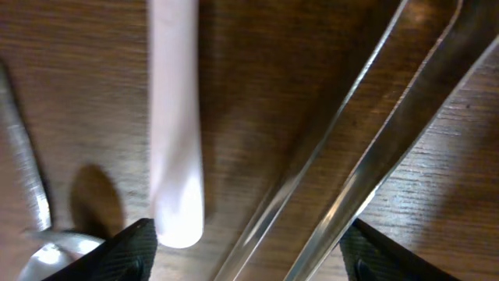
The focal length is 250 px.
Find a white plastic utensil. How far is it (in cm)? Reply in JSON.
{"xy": [175, 191], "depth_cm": 9.7}
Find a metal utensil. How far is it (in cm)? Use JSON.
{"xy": [310, 144], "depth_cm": 8.5}
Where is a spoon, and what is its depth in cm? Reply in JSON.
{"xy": [52, 257], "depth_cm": 12.4}
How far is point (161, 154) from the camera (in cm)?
9.1
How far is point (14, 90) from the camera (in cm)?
8.8
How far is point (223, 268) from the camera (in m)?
0.12
